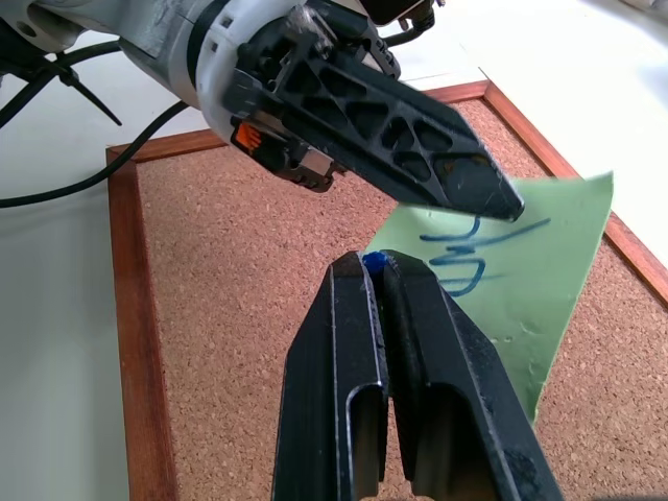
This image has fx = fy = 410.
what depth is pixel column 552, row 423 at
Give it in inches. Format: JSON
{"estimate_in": 7.3}
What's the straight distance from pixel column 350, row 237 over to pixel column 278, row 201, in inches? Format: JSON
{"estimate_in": 2.0}
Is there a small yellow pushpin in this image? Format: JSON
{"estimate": false}
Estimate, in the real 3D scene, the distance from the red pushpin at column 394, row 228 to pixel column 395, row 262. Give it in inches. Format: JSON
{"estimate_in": null}
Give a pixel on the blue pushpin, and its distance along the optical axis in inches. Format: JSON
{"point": [374, 262], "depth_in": 3.5}
